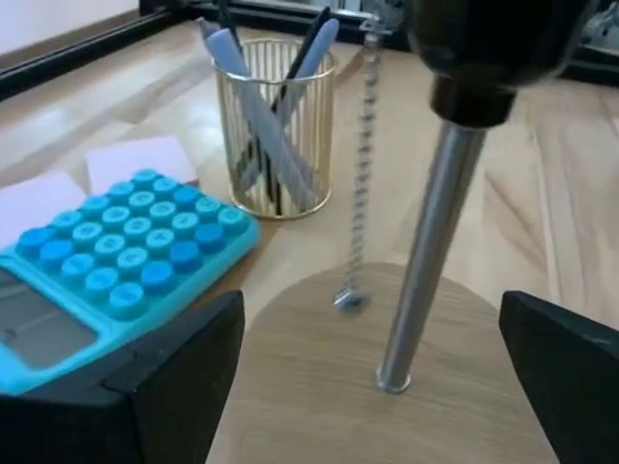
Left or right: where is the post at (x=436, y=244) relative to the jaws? right
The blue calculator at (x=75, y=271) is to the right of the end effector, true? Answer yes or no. no
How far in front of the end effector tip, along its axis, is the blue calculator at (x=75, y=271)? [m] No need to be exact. 0.10 m
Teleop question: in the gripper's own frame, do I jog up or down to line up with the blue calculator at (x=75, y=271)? down
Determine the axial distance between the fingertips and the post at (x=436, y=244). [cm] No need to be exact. 3 cm
